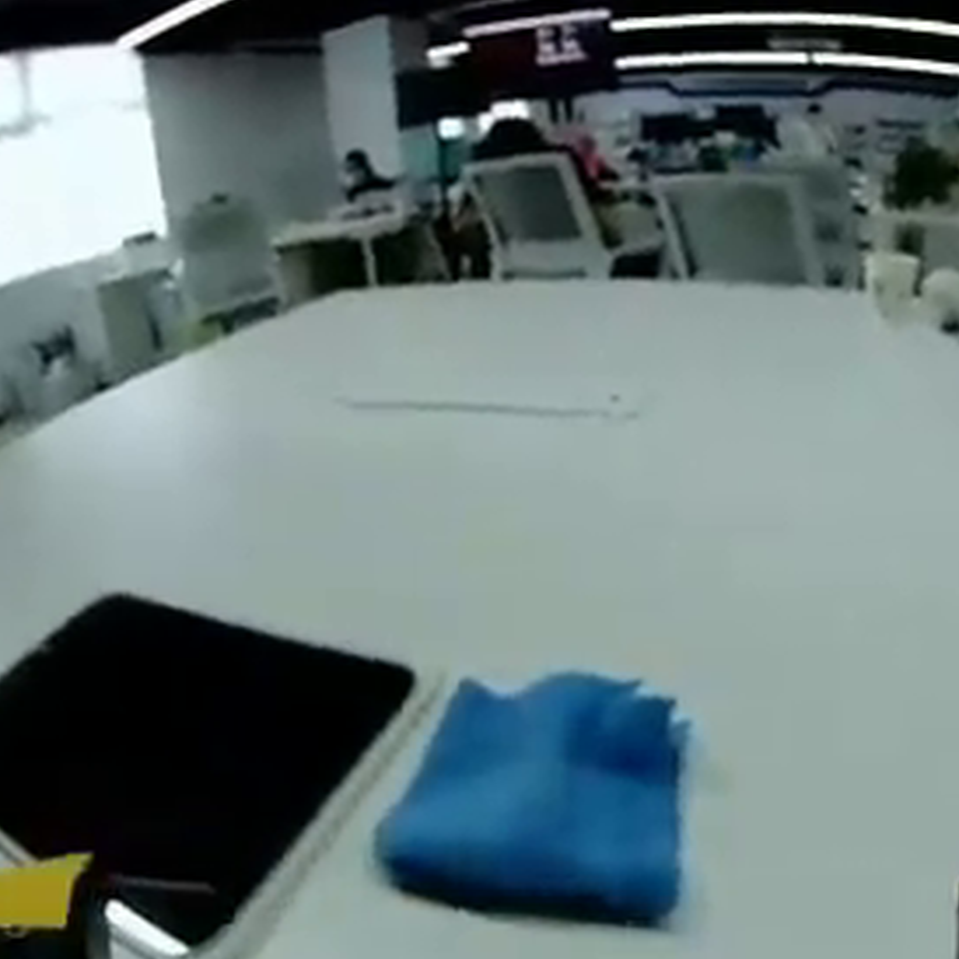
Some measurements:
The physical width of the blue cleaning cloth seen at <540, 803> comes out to 8.8 centimeters.
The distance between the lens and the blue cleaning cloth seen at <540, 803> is 22.0 centimeters.
